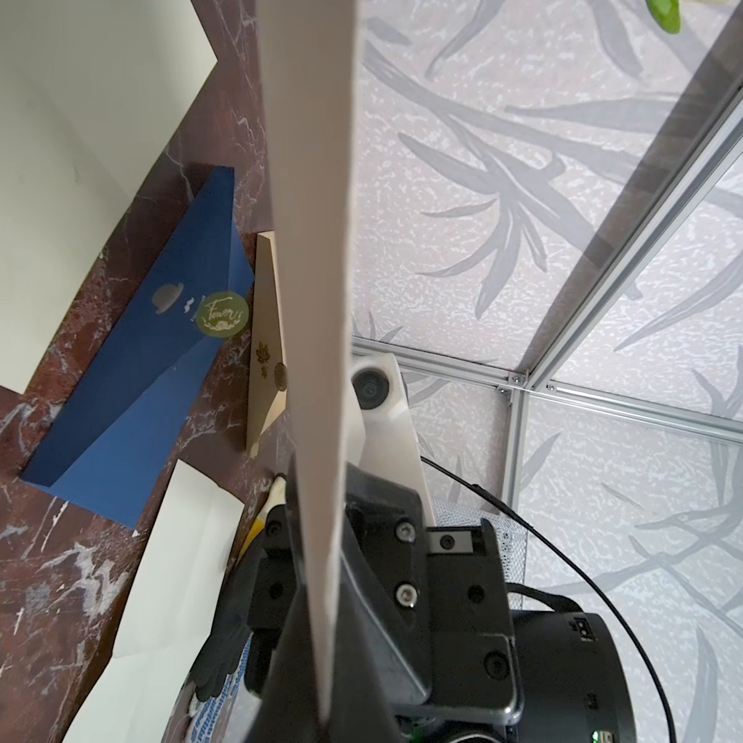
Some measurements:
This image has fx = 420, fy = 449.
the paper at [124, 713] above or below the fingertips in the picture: below
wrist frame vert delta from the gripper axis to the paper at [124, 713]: down by 28.1cm
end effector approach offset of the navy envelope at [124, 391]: 12.5cm
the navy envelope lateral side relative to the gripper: left
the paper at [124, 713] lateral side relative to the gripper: left
